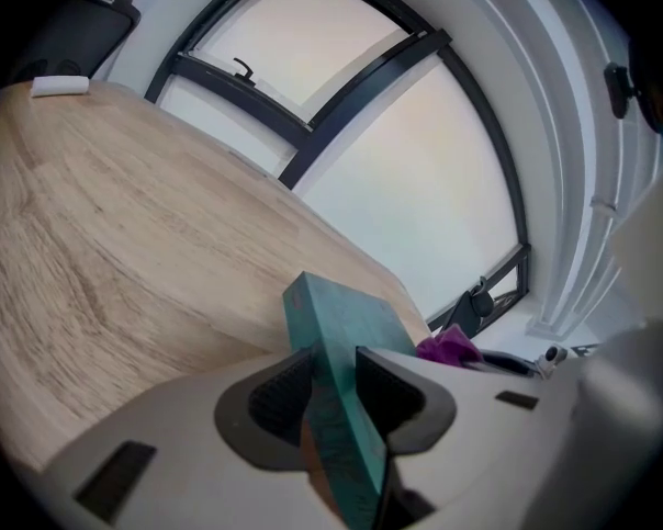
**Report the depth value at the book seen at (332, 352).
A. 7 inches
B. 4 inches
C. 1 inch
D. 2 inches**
B

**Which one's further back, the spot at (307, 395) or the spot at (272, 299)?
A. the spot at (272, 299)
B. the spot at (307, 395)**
A

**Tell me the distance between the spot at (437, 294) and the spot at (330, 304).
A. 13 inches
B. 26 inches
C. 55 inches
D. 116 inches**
C

